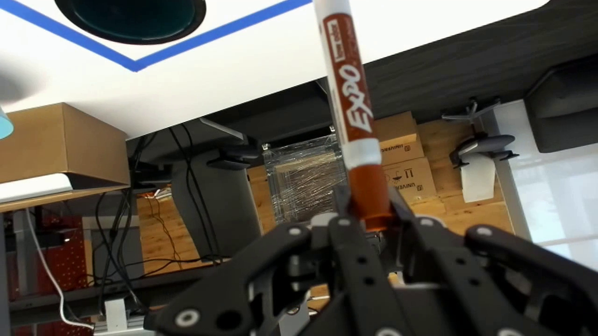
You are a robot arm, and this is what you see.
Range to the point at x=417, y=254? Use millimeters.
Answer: 119 mm
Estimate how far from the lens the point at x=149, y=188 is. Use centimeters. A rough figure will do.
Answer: 165 cm
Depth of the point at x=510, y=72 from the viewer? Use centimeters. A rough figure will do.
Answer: 300 cm
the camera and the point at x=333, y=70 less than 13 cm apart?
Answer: nope
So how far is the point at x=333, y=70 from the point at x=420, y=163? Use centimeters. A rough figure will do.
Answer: 376 cm
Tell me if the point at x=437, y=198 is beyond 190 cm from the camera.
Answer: yep
